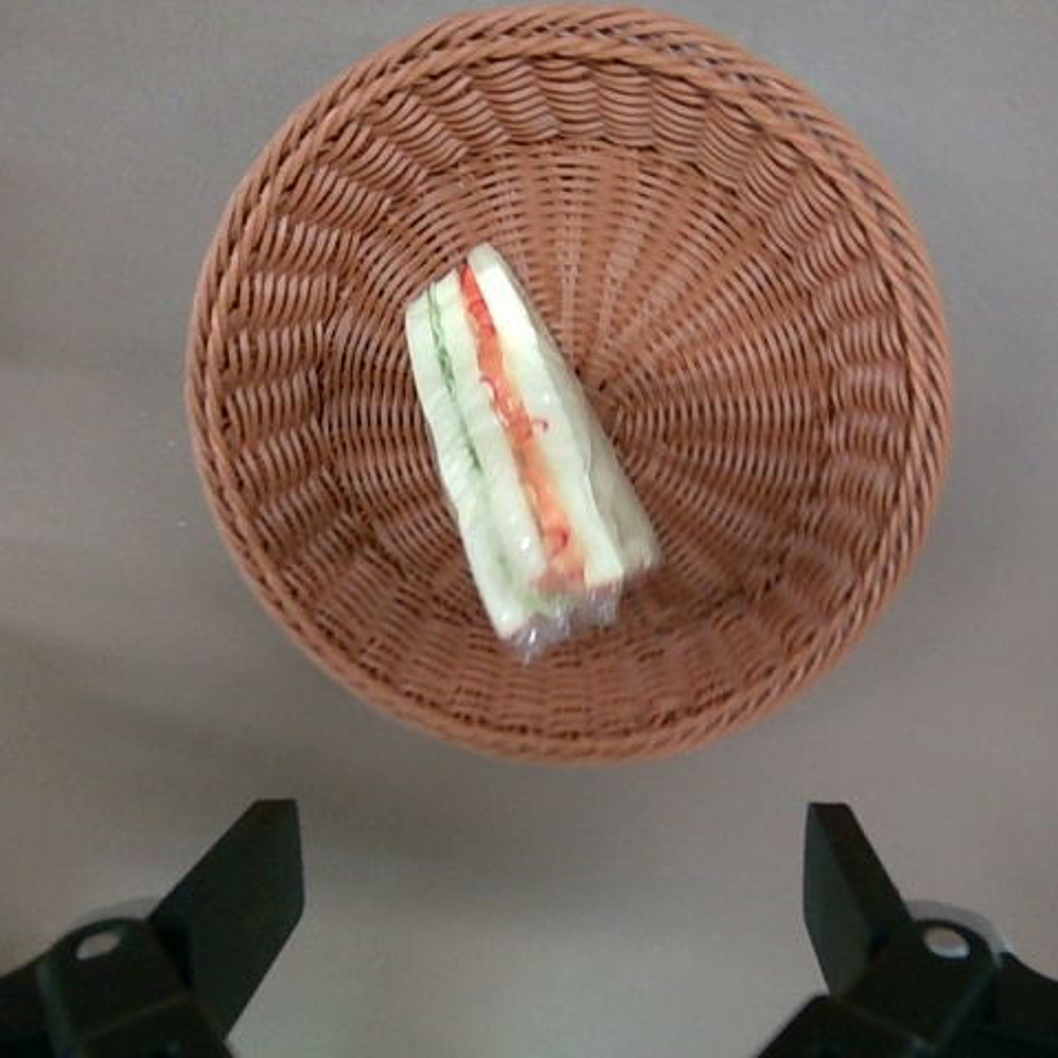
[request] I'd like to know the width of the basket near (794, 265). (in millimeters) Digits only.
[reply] 291
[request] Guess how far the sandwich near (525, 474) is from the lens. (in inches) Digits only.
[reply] 11.3
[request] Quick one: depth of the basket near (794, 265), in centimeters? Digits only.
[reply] 34.7
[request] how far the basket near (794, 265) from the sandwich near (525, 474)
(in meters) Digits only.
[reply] 0.149
